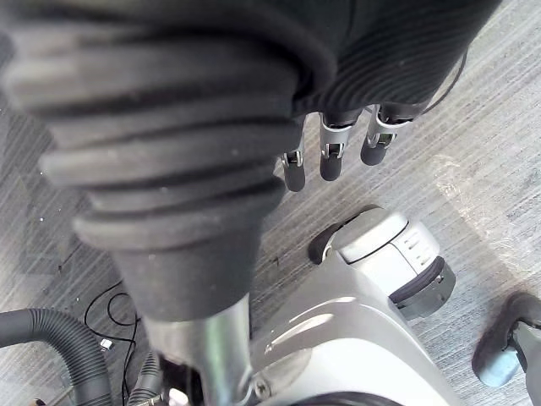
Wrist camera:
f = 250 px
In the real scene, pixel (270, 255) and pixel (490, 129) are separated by 52.2 cm, point to point.
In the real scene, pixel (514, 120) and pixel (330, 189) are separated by 36.4 cm, point to point.
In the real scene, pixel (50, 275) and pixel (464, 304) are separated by 122.9 cm, point to point.
